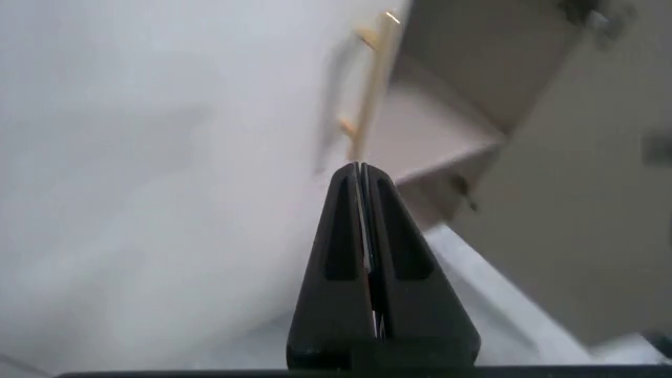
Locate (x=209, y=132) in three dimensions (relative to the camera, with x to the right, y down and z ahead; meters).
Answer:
(-0.093, -0.045, 0.256)

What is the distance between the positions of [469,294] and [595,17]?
0.521m

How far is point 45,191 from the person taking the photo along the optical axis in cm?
21.8

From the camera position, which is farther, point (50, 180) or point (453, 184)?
point (453, 184)

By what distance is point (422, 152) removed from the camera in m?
0.575

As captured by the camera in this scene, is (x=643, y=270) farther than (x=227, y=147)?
Yes

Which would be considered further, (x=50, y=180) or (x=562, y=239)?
(x=562, y=239)

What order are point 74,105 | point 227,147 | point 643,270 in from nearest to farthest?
point 74,105 < point 227,147 < point 643,270

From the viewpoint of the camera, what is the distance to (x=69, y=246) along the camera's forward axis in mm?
264

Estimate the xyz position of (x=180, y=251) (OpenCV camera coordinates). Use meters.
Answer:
(-0.158, 0.059, 0.351)

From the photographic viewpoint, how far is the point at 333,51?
0.263 metres

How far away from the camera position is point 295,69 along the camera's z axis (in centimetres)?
25.5

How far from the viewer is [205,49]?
0.205m

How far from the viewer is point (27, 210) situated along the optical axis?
0.221 meters

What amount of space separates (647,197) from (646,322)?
245 millimetres

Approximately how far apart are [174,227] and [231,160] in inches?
3.49

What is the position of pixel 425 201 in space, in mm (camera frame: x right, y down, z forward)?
(218, 18, 822)

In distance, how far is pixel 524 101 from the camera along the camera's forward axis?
1.902 feet

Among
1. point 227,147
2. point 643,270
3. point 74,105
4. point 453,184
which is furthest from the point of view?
point 453,184

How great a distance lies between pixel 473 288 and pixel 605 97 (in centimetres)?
42.3

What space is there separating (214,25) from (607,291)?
2.463 feet

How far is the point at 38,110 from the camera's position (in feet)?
0.588
